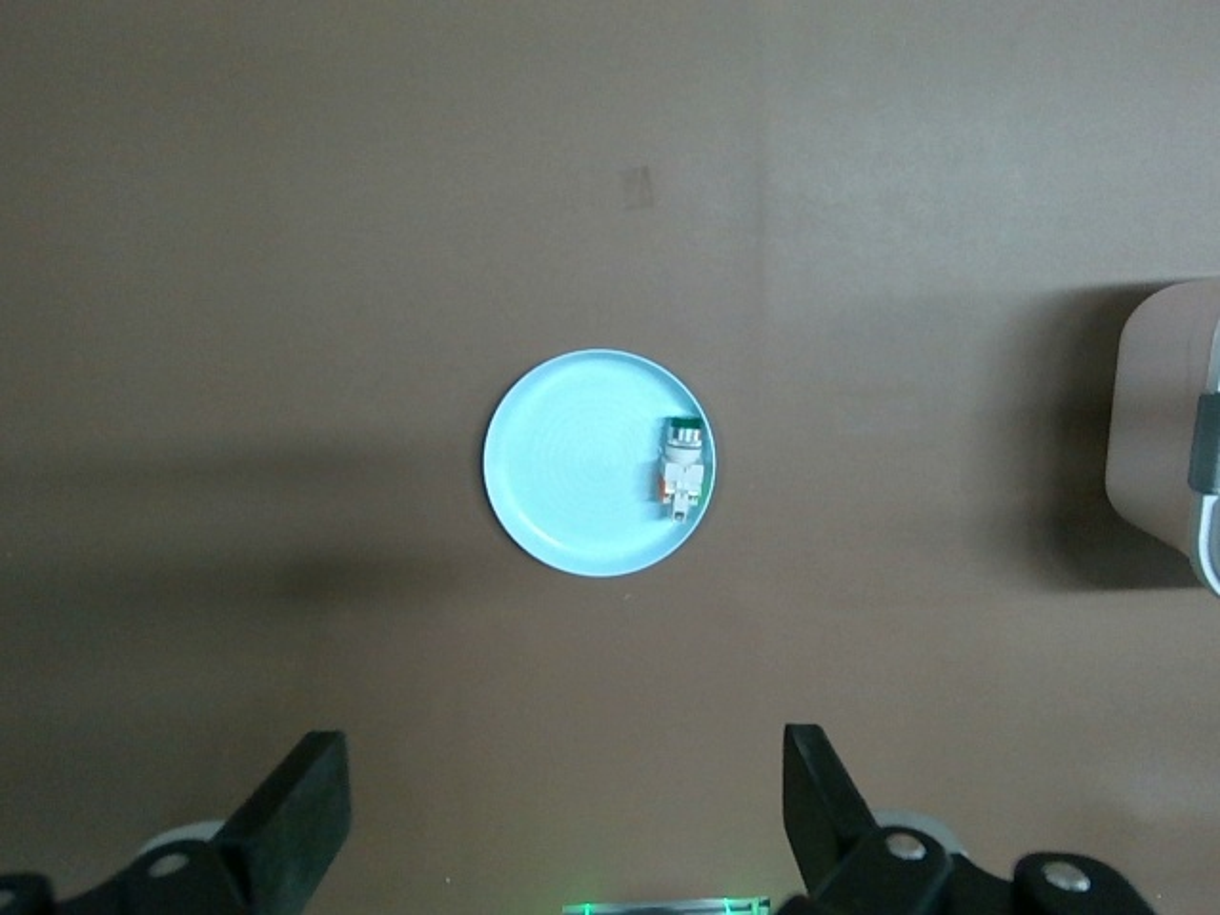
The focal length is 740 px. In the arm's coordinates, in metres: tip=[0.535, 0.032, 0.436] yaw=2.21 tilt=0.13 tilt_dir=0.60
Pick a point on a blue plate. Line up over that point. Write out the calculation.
Blue plate: at (574, 437)
Where the gripper would land: (605, 422)
Error right in the picture: about -0.025 m
Error up in the picture: about -0.012 m
Picture right, in the arm's axes = (cos(yaw), sin(yaw)) = (cos(2.21), sin(2.21)) = (-0.597, 0.803)
Picture up, in the arm's axes = (-sin(yaw), cos(yaw)) = (-0.803, -0.597)
Move = error right * picture right + error up * picture up = -0.025 * (-0.597, 0.803) + (-0.012) * (-0.803, -0.597) = (0.025, -0.013) m
Goal = tip + move = (0.535, 0.032) + (0.025, -0.013) = (0.560, 0.019) m
Length of the move = sqrt(0.025^2 + (-0.013)^2) = 0.028 m
Lined up before moving (within 0.02 m)? 0.028 >= 0.02, so no
